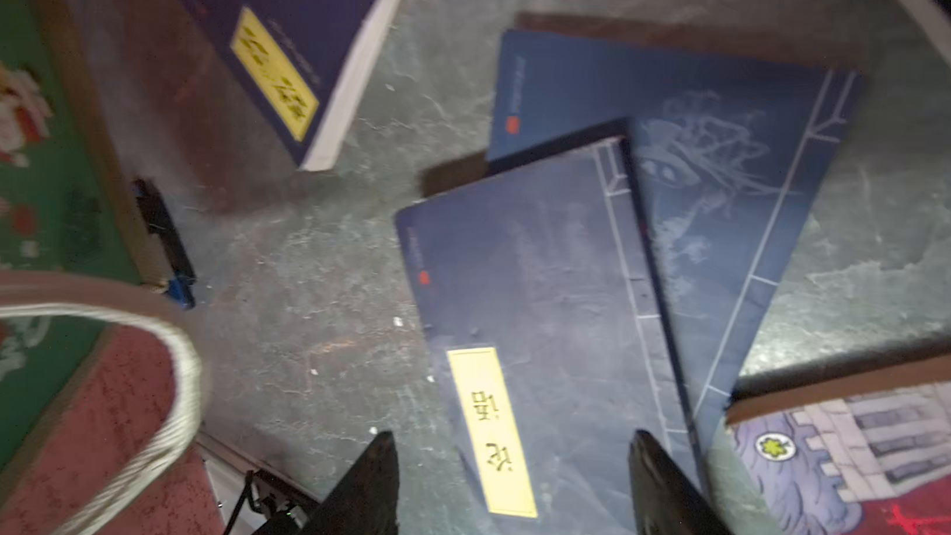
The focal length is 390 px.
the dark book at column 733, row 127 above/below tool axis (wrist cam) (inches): up 2.2
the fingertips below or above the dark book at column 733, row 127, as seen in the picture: below
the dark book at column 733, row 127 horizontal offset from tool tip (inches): right 3.2
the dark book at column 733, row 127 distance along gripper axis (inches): 3.3
